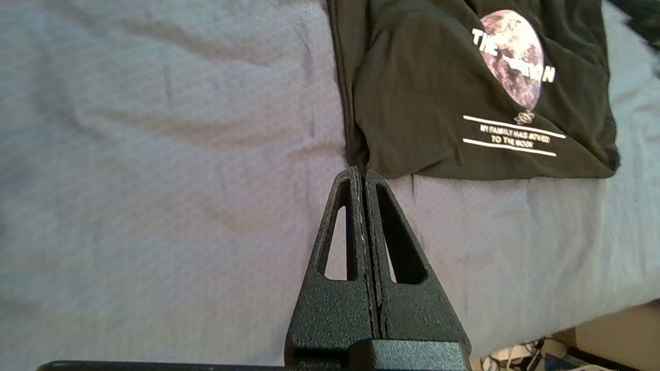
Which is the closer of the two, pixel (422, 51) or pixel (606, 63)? pixel (422, 51)
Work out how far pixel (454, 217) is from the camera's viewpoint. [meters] 0.360 metres
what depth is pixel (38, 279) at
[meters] 0.190 metres
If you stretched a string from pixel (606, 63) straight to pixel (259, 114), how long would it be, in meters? 0.518 metres
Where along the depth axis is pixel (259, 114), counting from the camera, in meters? 0.257 metres
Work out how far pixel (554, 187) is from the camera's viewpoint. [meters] 0.456 metres
